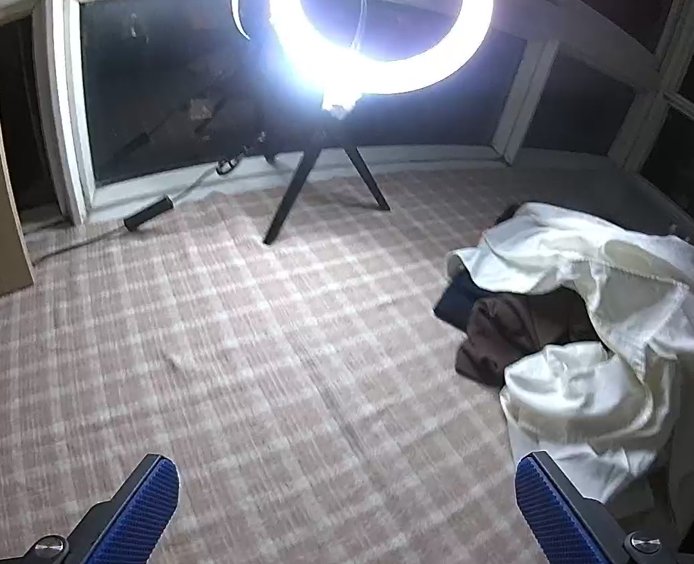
Seen from the camera, the bare plaid cloth at (219, 391) lies at a depth of 35.1 cm.
The estimated depth of the black tripod at (296, 182) from the camera is 50.8 cm.
Between the crumpled cream-white garment at (617, 353) and the spot at pixel (122, 157), the object deeper in the scene is the spot at pixel (122, 157).
Of the brown garment at (504, 331) and the spot at pixel (423, 521), the camera is closer to the spot at pixel (423, 521).
Ranking the spot at pixel (511, 378) and the spot at pixel (630, 474) by depth, the farther comes out as the spot at pixel (511, 378).
Seen from the camera, the spot at pixel (412, 489) lies at a depth of 31.1 cm.
Of the spot at pixel (276, 267) and the spot at pixel (20, 398), the one in front from the camera's view is the spot at pixel (20, 398).
